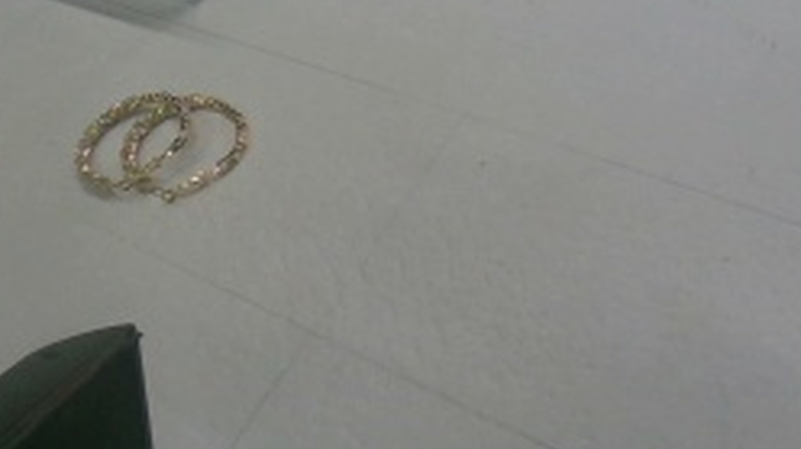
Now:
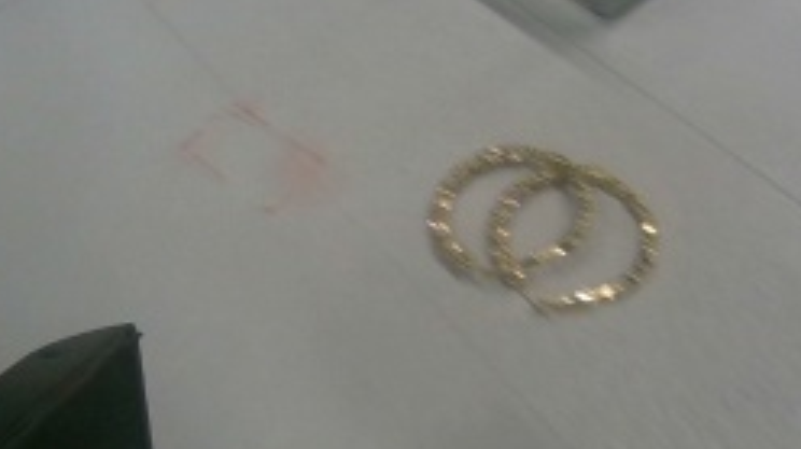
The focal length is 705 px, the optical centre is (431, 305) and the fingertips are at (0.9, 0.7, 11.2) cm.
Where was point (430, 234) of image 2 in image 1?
[78, 177]
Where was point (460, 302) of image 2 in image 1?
[108, 213]
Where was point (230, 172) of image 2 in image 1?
out of view
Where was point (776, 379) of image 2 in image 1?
[342, 187]
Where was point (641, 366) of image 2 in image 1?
[248, 210]
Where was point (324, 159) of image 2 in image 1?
out of view
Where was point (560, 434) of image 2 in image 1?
[197, 272]
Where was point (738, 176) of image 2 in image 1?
[300, 72]
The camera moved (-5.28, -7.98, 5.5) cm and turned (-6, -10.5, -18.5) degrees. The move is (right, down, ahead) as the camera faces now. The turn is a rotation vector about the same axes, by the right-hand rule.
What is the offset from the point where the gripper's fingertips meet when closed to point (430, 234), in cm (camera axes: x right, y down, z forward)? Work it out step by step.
Match in image 1: (78, 177)
Lens distortion: small
With the camera's turn undone = (78, 177) rotated by (6, 10.5, 18.5) degrees = (284, 28)
Shift in y = 28 − 234 = -206 px
Pixels from centre = 28 − 305 = -277 px
Depth = (focal length × move down − pixels from centre × move ahead) / shift = (705 × (-7.98) − (-277) × 5.5) / (-206) = (-5625.9 − (-1523.5)) / (-206) = -4102.4 / (-206) = 19.9 cm
Right of the camera = (x − centre x) × depth / focal length = (430 − 431) × 19.9 / 705 = 0.0 cm
Down from the camera = (y − centre y) × depth / focal length = (234 − 305) × 19.9 / 705 = -2.0 cm
Offset = (right, down, depth) − fingertips = (0.0, -2.0, 19.9) − (0.9, 0.7, 11.2) = (-0.9, -2.7, 8.7) cm
Between the fingers? no
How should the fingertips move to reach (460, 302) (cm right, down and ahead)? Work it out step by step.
Match in image 1: (108, 213)
Lens distortion: small
With the camera's turn undone = (108, 213) rotated by (6, 10.5, 18.5) degrees = (300, 70)
Shift in y = 70 − 302 = -232 px
Pixels from centre = 70 − 305 = -235 px
Depth = (focal length × move down − pixels from centre × move ahead) / shift = (705 × (-7.98) − (-235) × 5.5) / (-232) = (-5625.9 − (-1292.5)) / (-232) = -4333.4 / (-232) = 18.7 cm
Right of the camera = (x − centre x) × depth / focal length = (460 − 431) × 18.7 / 705 = 0.8 cm
Down from the camera = (y − centre y) × depth / focal length = (302 − 305) × 18.7 / 705 = -0.1 cm
Offset = (right, down, depth) − fingertips = (0.8, -0.1, 18.7) − (0.9, 0.7, 11.2) = (-0.1, -0.8, 7.5) cm
Between the fingers? no
